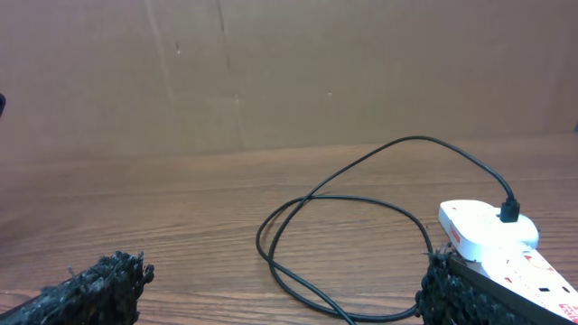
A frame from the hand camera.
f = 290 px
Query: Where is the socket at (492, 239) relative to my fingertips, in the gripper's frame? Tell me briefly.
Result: Go 0.190 m right, 0.107 m down and 0.144 m forward.
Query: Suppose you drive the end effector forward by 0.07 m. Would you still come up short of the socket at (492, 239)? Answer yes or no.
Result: Yes.
